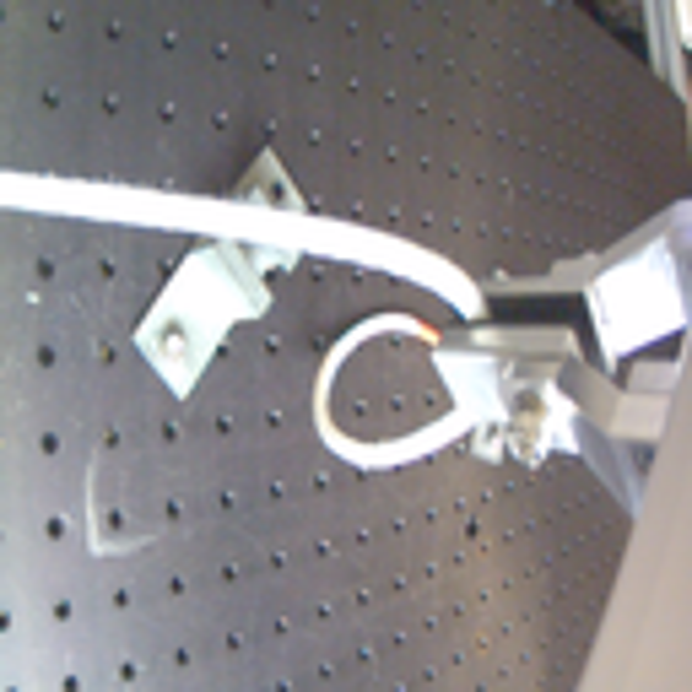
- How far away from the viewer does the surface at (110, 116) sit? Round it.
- Approx. 21 centimetres.
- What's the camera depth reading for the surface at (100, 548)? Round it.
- Approx. 21 centimetres.
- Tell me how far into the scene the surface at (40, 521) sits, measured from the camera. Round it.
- Approx. 20 centimetres.
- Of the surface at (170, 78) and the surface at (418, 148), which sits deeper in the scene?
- The surface at (418, 148).
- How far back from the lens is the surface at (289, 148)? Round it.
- Approx. 26 centimetres.
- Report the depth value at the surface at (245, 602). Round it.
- Approx. 25 centimetres.
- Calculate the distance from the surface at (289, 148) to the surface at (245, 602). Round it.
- Approx. 16 centimetres.
